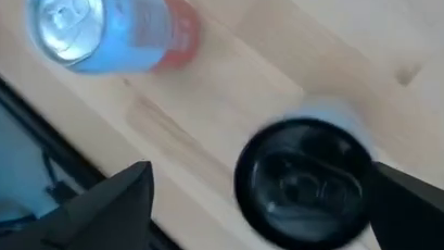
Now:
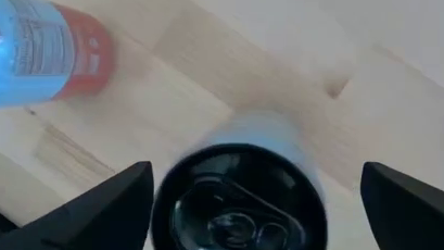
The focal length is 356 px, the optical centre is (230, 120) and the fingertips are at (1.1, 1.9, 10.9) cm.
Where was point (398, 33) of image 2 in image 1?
out of view
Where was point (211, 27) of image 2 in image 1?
[289, 12]
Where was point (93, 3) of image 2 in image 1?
out of view
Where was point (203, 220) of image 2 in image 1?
[276, 180]
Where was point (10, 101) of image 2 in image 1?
[122, 69]
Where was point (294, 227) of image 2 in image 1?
[354, 186]
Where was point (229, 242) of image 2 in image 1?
[298, 198]
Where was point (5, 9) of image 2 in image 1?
out of view
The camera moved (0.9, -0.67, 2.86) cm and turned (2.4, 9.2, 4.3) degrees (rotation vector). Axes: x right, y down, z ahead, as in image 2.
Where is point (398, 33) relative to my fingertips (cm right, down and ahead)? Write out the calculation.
In image 1: out of view, so can't triangulate
Estimated depth ≈ 23.9 cm
Right of the camera = (x - centre x) * depth / focal length = (398 - 230) * 23.9 / 356 = 11.3 cm
Down from the camera = (y - centre y) * depth / focal length = (33 - 120) * 23.9 / 356 = -5.8 cm
From the fingertips = (right, down, depth) - fingertips = (11.3, -5.8, 23.9) - (1.1, 1.9, 10.9) = (10.2, -7.7, 13.0) cm
Between the fingers? no
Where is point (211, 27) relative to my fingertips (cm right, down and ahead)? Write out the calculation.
In image 1: (289, 12)
Lens distortion: small
With the camera's turn undone = (289, 12) rotated by (-2.4, -9.2, -4.3) degrees = (224, 27)
Parallax in x = 224 - 211 = 13 px
Pixels from centre = 224 - 230 = -6 px
Depth = (focal length * move right - pixels from centre * move ahead) / parallax = (356 * 0.9 - (-6) * 2.86) / 13 = (320.4 - (-17.16)) / 13 = 337.56 / 13 = 26.0 cm
Right of the camera = (x - centre x) * depth / focal length = (211 - 230) * 26.0 / 356 = -1.4 cm
Down from the camera = (y - centre y) * depth / focal length = (27 - 120) * 26.0 / 356 = -6.8 cm
From the fingertips = (right, down, depth) - fingertips = (-1.4, -6.8, 26.0) - (1.1, 1.9, 10.9) = (-2.5, -8.7, 15.1) cm
Between the fingers? no
